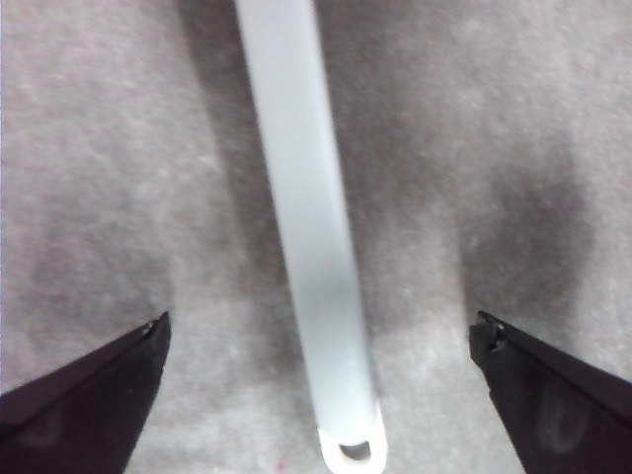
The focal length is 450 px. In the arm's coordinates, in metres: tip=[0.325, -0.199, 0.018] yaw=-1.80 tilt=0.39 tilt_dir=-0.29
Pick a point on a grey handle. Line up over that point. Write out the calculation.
Grey handle: at (310, 248)
Going straight down, the gripper lands at: (323, 328)
Error right in the picture: about -0.004 m
Error up in the picture: about 0.024 m
Picture right, in the arm's axes = (cos(yaw), sin(yaw)) = (cos(-1.80), sin(-1.80)) = (-0.227, -0.974)
Picture up, in the arm's axes = (-sin(yaw), cos(yaw)) = (0.974, -0.227)
Move = error right * picture right + error up * picture up = -0.004 * (-0.227, -0.974) + 0.024 * (0.974, -0.227) = (0.024, -0.002) m
New position = tip + move = (0.325, -0.199) + (0.024, -0.002) = (0.349, -0.201) m
Length of the move = sqrt(0.024^2 + (-0.002)^2) = 0.024 m
Lined up before the move (within 0.02 m)? 0.024 >= 0.02, so no
